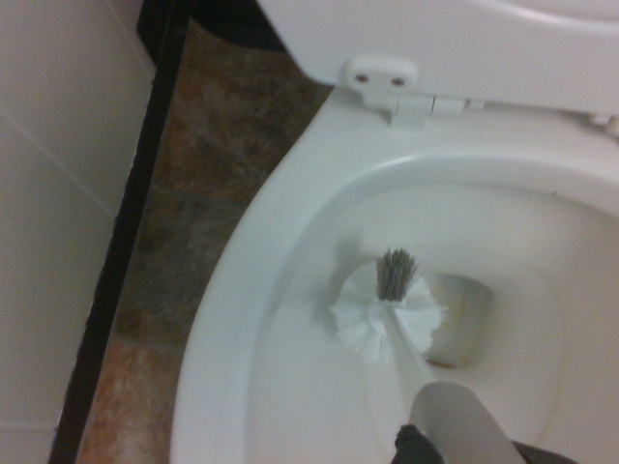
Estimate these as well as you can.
Point (511, 411) has a depth from the camera of 50.0 centimeters.
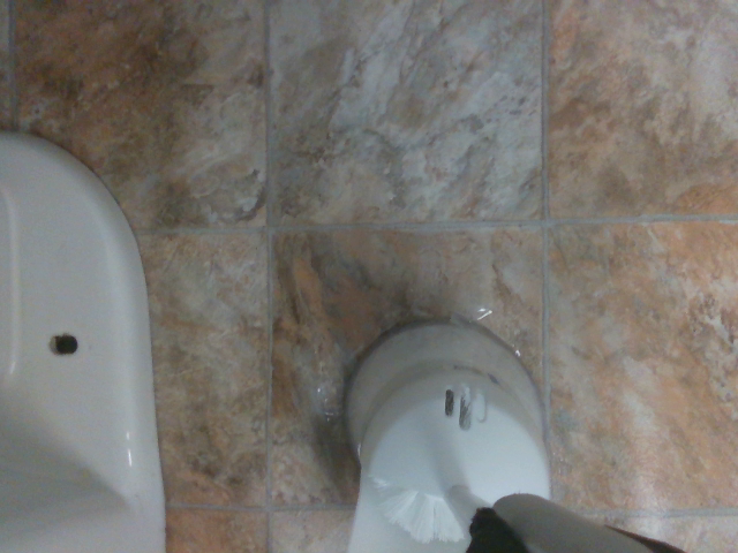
Point (317, 60) has a depth from the camera of 51.6 centimeters.
